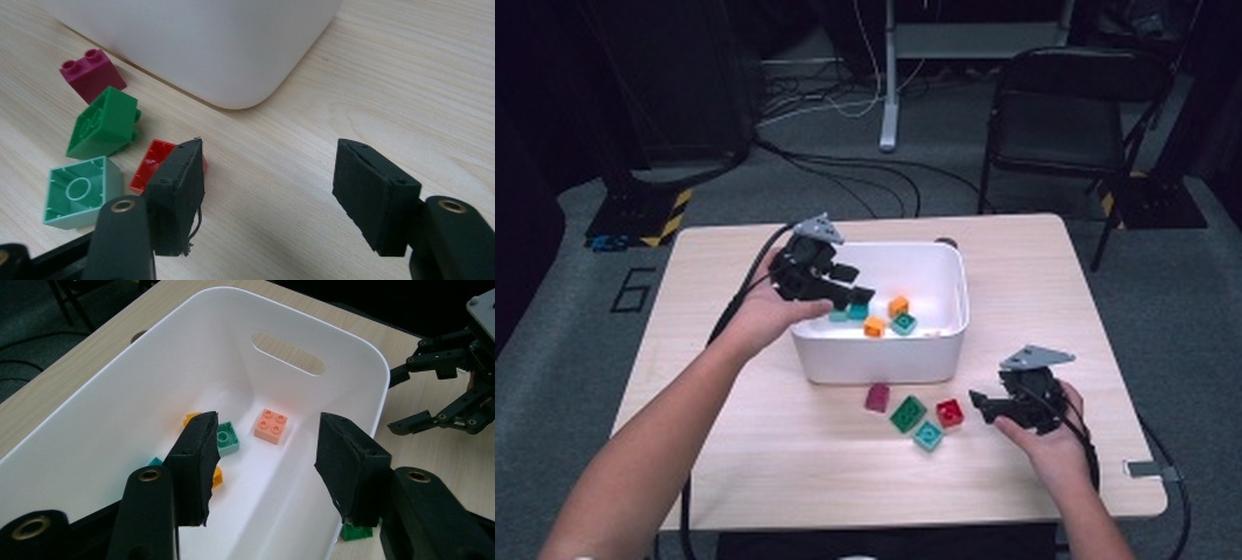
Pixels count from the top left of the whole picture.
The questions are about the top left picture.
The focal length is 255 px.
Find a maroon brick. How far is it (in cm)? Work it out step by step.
Pixel: (91, 73)
Edge pixels: (71, 87), (113, 66)
Span in the image = sqrt((113 - 71)^2 + (87 - 66)^2) = 47 px
Real span: about 3.1 cm
Distance from the camera = focal length * real span / span in the image = 255 * 3.1 / 47 = 16.8 cm
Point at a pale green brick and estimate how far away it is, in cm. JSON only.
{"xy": [78, 190], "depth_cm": 14.2}
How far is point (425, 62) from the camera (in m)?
0.204
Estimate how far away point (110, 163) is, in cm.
14.9
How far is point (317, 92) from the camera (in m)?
0.192
